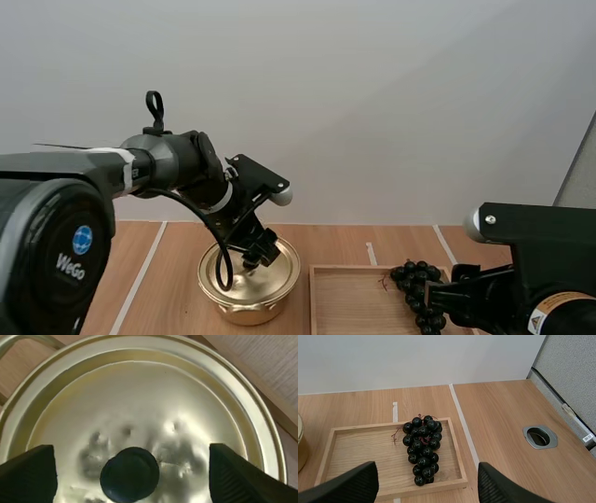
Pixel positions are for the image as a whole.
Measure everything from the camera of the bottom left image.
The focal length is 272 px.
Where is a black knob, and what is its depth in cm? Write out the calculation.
Pixel: (129, 474)
Endpoints: (103, 489), (156, 462)
Size in pixels = √((156 - 103)² + (489 - 462)²) = 59 px
Actual size ≈ 3.0 cm
Distance from the camera = focal length × actual size / size in pixels = 272 × 3.0 / 59 = 13.8 cm
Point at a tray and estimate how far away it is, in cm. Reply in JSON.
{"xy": [295, 354], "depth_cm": 22.8}
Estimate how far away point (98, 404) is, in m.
0.17
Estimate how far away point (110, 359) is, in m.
0.17
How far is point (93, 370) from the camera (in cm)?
17.0
